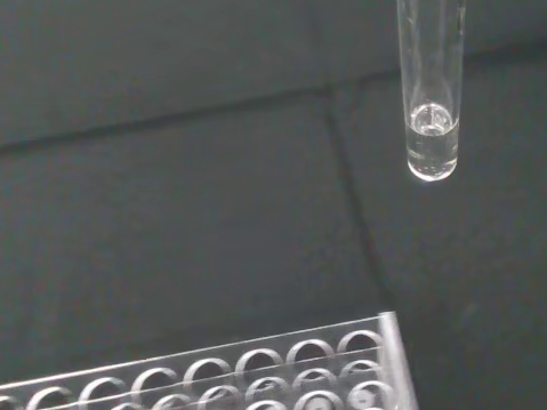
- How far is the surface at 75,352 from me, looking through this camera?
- Roughly 408 mm from the viewpoint.
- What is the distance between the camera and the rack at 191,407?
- About 380 mm.
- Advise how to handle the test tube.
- Grip gently and keep it upright
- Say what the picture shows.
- A clear test tube holding some colorless liquid is above a dark, creased surface, with a transparent rack full of round holes at the bottom.
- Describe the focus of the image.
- Slightly soft and grainy
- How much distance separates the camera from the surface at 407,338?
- Depth: 388 mm.
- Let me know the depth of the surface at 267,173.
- About 470 mm from the camera.
